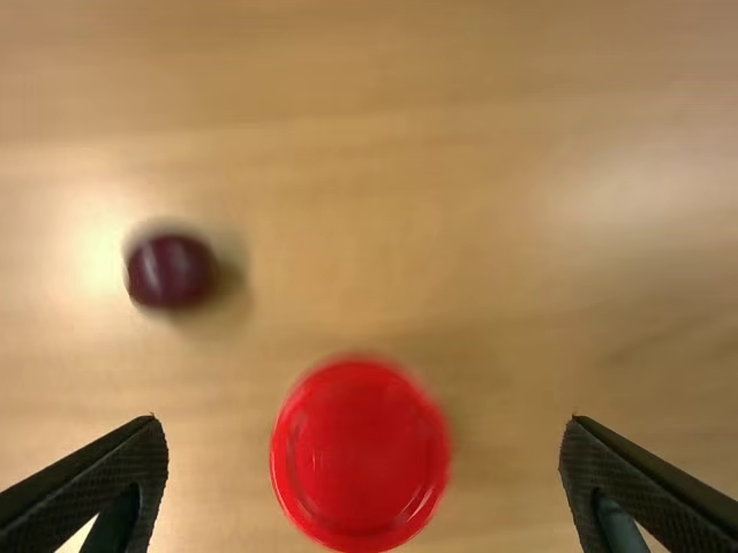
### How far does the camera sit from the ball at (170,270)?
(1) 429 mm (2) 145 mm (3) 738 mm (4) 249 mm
4

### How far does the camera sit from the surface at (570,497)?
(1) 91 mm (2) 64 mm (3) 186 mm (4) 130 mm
1

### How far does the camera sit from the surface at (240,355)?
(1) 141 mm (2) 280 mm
2

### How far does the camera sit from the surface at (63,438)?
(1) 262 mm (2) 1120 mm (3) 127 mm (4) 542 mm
1

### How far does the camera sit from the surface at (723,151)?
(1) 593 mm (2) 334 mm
2

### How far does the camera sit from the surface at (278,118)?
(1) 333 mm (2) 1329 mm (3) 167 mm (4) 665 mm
1

